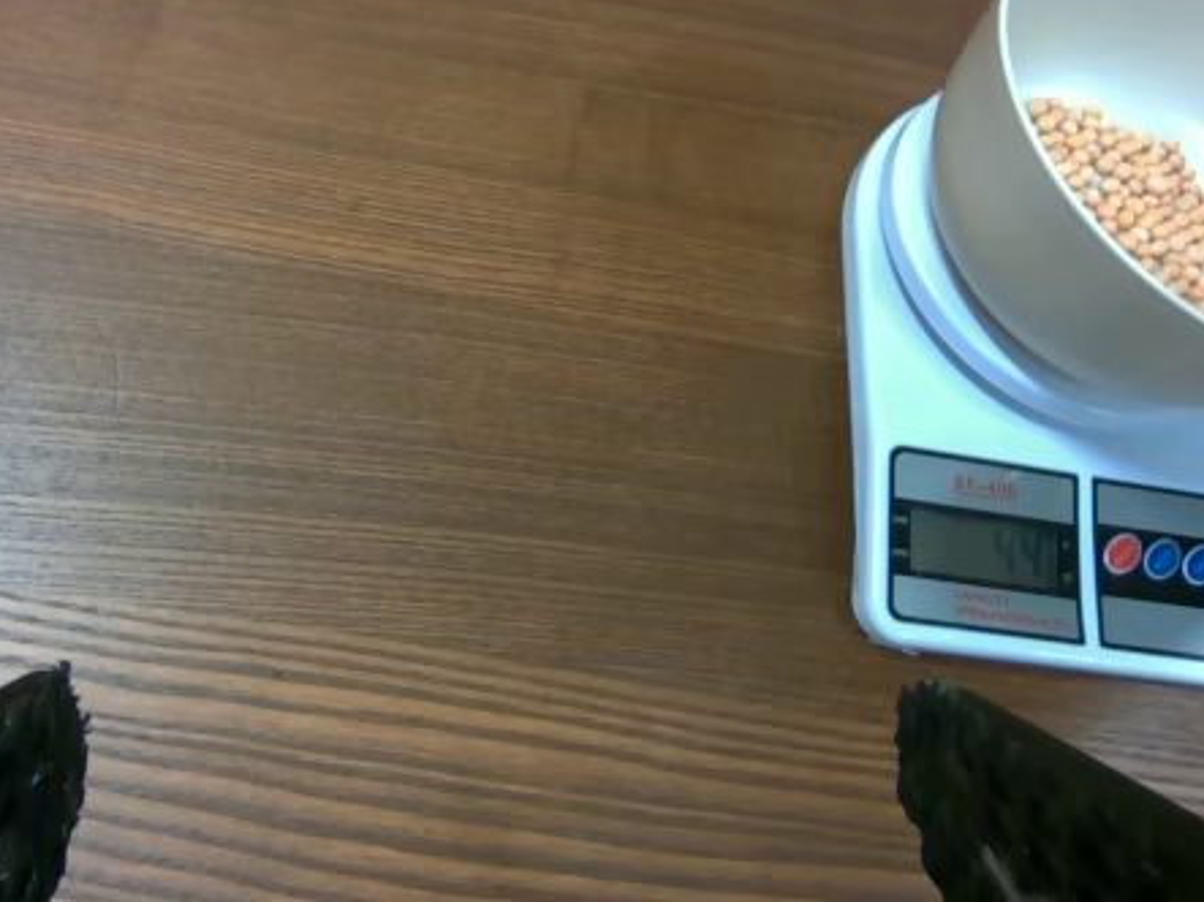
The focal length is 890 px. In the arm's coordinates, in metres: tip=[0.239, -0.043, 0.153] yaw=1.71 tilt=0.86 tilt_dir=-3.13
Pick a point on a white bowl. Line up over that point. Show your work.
White bowl: at (1202, 23)
Spot straight below the gripper: (424, 759)
Offset right in the picture ~ 0.253 m
Offset up in the picture ~ 0.236 m
Picture right, in the arm's axes = (cos(yaw), sin(yaw)) = (cos(1.71), sin(1.71)) = (-0.139, 0.990)
Picture up, in the arm's axes = (-sin(yaw), cos(yaw)) = (-0.990, -0.139)
Move = offset right * picture right + offset up * picture up = 0.253 * (-0.139, 0.990) + 0.236 * (-0.990, -0.139) = (-0.269, 0.218) m
New position = tip + move = (0.239, -0.043) + (-0.269, 0.218) = (-0.030, 0.175) m
Distance to move = sqrt((-0.269)**2 + 0.218**2) = 0.346 m
Lined up before moving (within 0.02 m)? 0.346 >= 0.02, so no
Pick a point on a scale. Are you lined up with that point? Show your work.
Scale: at (1069, 531)
Spot straight below the gripper: (424, 759)
Offset right in the picture ~ 0.206 m
Offset up in the picture ~ 0.070 m
Picture right, in the arm's axes = (cos(yaw), sin(yaw)) = (cos(1.71), sin(1.71)) = (-0.139, 0.990)
Picture up, in the arm's axes = (-sin(yaw), cos(yaw)) = (-0.990, -0.139)
Move = offset right * picture right + offset up * picture up = 0.206 * (-0.139, 0.990) + 0.070 * (-0.990, -0.139) = (-0.098, 0.194) m
New position = tip + move = (0.239, -0.043) + (-0.098, 0.194) = (0.141, 0.151) m
Distance to move = sqrt((-0.098)**2 + 0.194**2) = 0.217 m
Lined up (within 0.02 m)? 0.217 >= 0.02, so no
